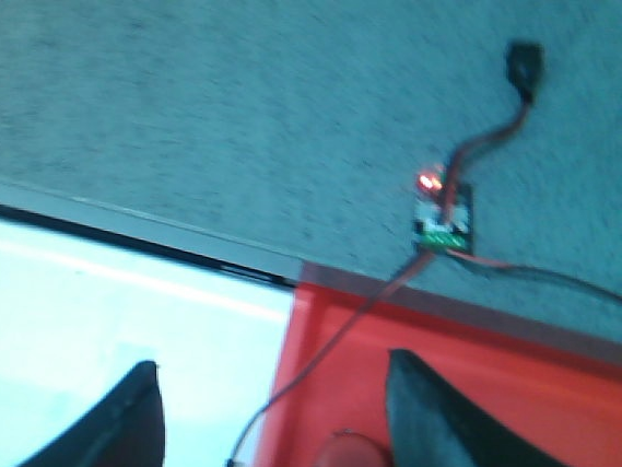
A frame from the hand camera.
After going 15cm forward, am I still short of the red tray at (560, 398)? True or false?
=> true
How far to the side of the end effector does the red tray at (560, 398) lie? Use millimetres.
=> right by 200mm
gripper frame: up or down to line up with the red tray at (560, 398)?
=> down
